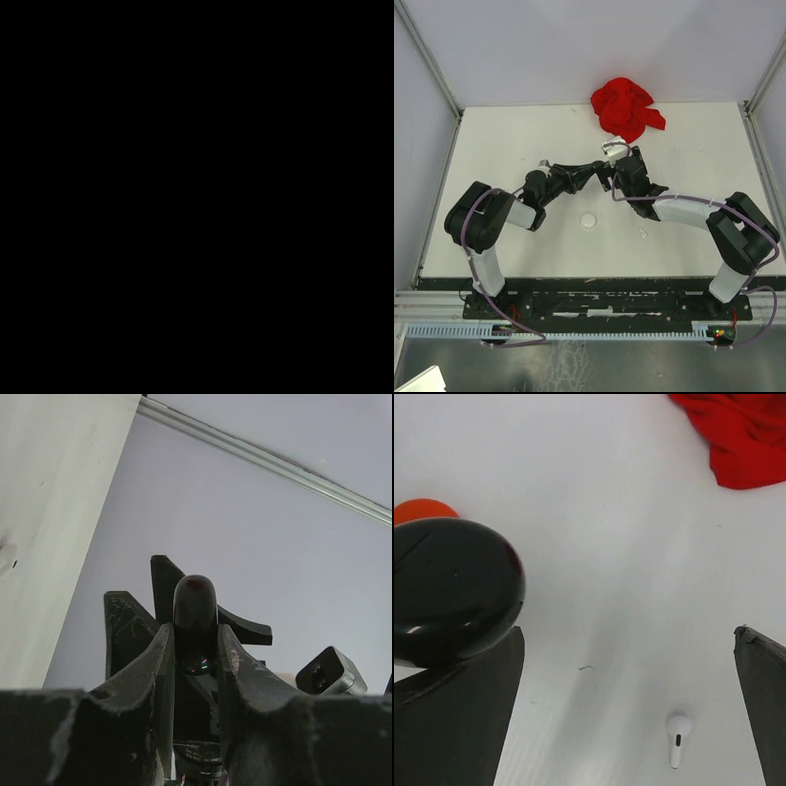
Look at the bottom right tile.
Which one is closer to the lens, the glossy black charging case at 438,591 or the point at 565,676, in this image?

The glossy black charging case at 438,591

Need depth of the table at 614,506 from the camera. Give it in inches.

Approximately 11.3 in

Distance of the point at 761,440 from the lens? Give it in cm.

Approximately 30.1 cm

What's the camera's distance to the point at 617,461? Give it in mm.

Approximately 300 mm

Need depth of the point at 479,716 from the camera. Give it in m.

Approximately 0.110 m

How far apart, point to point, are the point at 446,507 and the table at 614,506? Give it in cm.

Approximately 11.8 cm

